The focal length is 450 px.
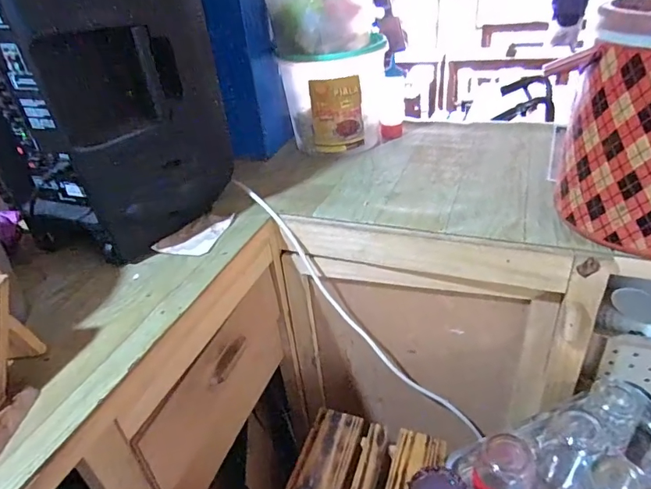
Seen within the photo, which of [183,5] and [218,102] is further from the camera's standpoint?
[218,102]

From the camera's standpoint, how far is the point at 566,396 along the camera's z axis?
2.680 ft

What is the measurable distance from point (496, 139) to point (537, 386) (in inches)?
22.23

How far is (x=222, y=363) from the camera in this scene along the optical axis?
75.4 cm

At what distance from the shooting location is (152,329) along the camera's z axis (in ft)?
2.09

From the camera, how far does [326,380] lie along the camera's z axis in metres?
1.09

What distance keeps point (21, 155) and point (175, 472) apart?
1.863 ft

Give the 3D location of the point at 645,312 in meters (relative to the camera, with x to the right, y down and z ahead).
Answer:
(0.603, 0.127, 0.846)

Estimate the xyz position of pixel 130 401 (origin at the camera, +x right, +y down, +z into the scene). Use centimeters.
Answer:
(-25.4, 20.5, 58.5)

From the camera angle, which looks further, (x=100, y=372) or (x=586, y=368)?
(x=586, y=368)

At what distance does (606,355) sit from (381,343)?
0.42m

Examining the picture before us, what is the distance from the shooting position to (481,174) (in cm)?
92.3

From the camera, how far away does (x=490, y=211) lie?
80.7 centimetres

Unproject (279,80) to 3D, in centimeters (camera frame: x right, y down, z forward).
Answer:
(-11.0, -39.5, 108.0)

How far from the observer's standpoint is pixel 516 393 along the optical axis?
890 mm

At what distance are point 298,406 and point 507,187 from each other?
721mm

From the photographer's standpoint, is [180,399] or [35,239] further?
[35,239]

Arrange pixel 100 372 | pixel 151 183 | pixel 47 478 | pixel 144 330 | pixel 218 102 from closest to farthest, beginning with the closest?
pixel 47 478 < pixel 100 372 < pixel 144 330 < pixel 151 183 < pixel 218 102

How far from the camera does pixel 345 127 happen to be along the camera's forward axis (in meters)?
1.03

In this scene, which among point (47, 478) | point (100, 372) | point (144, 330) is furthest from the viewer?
point (144, 330)

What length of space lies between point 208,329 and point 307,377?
1.469 ft

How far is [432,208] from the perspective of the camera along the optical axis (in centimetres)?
83.6

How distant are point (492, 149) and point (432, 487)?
2.387 feet
